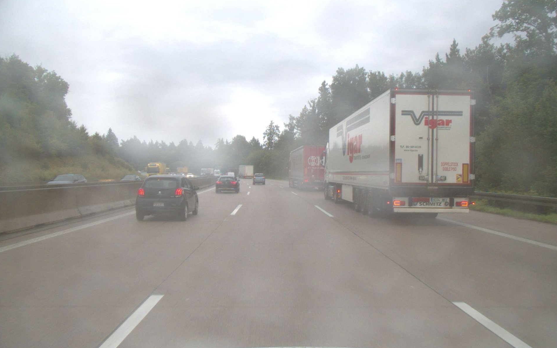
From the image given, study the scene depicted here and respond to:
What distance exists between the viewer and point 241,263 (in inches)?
325

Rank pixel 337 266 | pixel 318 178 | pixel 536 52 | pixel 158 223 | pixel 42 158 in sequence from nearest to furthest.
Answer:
pixel 337 266 → pixel 536 52 → pixel 158 223 → pixel 318 178 → pixel 42 158

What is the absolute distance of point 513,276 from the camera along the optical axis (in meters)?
7.24

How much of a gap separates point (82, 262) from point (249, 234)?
4.69 meters

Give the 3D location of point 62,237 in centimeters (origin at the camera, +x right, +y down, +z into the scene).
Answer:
(-522, 145, 1150)

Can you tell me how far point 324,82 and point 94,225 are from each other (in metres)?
29.6

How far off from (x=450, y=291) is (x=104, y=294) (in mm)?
4491

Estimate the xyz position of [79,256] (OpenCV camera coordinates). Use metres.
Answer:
(-3.73, 1.47, 8.93)

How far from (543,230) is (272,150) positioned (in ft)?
97.6

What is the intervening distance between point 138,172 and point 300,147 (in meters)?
28.5

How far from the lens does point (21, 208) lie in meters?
12.7

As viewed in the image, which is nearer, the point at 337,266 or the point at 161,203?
the point at 337,266

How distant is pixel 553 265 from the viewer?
26.3 ft

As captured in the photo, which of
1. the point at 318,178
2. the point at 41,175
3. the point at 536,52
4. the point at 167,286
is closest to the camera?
the point at 167,286

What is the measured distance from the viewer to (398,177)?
1353 cm

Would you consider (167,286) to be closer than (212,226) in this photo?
Yes

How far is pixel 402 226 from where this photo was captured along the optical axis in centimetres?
1342

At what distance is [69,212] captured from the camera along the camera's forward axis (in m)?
15.6

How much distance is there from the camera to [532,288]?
6424mm

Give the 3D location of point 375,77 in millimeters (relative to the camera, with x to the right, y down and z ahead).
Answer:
(2730, -2607, 13335)

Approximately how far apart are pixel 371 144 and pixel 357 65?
86.4 inches

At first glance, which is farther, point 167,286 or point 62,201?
point 62,201

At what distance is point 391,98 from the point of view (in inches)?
532
